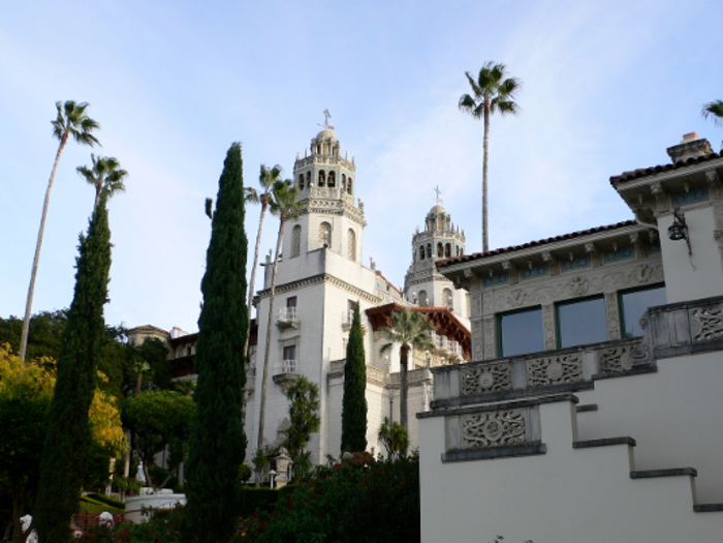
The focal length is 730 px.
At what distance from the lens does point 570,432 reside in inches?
393

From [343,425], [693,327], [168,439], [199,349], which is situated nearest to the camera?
[693,327]

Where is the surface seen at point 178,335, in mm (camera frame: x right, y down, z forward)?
(-19471, 6801, 77250)

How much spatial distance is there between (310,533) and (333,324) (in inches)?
1452

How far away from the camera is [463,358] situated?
59.2m

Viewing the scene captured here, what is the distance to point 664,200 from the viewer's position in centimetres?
1580

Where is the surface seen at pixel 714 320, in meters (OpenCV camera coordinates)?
(5.13, 0.71, 10.59)

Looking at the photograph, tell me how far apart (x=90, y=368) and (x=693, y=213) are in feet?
57.0

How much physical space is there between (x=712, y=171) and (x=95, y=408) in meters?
22.5

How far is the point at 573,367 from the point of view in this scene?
487 inches

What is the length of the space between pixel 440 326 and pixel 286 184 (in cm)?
1697

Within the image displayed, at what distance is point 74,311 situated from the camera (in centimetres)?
2323

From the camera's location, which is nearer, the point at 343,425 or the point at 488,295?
the point at 488,295

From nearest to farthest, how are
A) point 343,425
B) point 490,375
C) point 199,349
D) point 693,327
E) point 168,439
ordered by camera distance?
point 693,327 → point 490,375 → point 199,349 → point 343,425 → point 168,439

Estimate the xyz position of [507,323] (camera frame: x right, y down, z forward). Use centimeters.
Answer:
(387, 137, 1925)

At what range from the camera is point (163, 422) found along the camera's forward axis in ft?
159

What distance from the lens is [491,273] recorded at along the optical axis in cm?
1955

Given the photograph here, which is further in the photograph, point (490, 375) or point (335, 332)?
point (335, 332)

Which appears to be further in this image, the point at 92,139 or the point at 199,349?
the point at 92,139

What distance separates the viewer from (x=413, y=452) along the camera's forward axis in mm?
16734

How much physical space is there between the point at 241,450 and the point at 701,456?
1089 centimetres

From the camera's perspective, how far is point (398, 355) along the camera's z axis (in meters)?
54.8

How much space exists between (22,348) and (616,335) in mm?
27875
